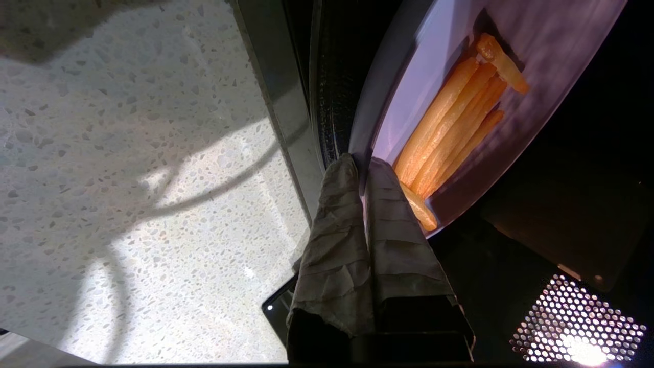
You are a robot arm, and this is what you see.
Can you estimate how far the spot at <409, 107> is from pixel <429, 67>?
=> about 0.020m
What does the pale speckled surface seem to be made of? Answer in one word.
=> Stone
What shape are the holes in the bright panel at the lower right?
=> Small and round
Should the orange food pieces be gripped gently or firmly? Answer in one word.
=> Gently
